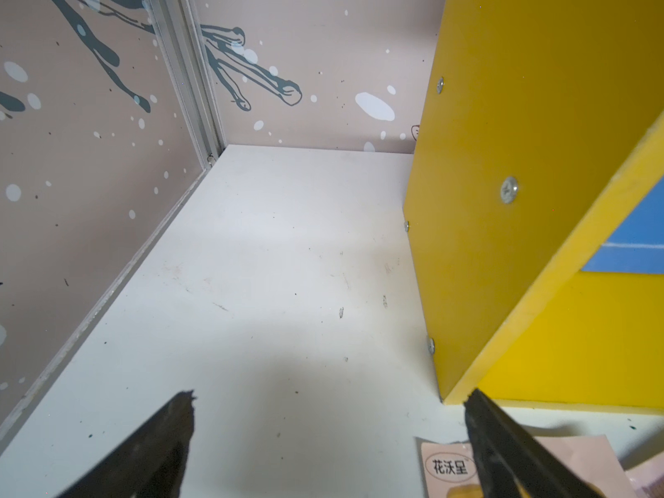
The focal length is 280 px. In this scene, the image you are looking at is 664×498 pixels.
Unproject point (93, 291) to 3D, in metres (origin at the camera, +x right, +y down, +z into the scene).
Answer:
(-0.253, 0.042, 0.294)

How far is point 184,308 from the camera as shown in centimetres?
24.1

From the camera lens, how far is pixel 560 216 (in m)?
0.09

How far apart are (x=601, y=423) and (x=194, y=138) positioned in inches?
21.10

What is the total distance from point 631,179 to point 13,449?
32.3 centimetres

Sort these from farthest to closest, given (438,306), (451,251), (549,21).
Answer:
(438,306) > (451,251) > (549,21)

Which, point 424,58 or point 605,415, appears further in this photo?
point 424,58

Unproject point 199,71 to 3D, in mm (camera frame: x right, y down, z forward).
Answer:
(-189, -238, 394)

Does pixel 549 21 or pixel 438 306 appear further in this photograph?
pixel 438 306

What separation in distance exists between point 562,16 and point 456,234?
0.341 ft

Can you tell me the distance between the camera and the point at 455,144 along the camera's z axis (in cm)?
17.6

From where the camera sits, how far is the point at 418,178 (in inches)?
10.28

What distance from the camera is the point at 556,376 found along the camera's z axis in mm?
194

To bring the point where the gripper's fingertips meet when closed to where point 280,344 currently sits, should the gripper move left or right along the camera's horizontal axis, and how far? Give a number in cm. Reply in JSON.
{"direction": "left", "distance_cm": 4.0}

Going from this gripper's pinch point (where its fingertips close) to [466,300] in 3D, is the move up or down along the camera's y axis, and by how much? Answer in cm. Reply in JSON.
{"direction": "up", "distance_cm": 2.2}

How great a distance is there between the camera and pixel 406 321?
23.0 cm

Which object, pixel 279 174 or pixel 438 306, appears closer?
pixel 438 306

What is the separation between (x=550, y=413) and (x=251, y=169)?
384 millimetres

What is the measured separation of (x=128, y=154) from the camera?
0.32 meters

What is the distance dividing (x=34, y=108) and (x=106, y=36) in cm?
11.2

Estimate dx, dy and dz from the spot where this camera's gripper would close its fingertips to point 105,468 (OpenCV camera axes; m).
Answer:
(-0.052, -0.001, -0.031)

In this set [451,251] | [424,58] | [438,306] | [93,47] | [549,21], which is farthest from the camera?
[424,58]

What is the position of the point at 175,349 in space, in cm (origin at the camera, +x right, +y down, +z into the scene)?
(-12.1, 7.3, 21.7)

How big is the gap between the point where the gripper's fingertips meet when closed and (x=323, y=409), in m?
0.11

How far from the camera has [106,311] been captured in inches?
9.38

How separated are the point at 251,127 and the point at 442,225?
0.38 m

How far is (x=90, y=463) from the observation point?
0.17 meters
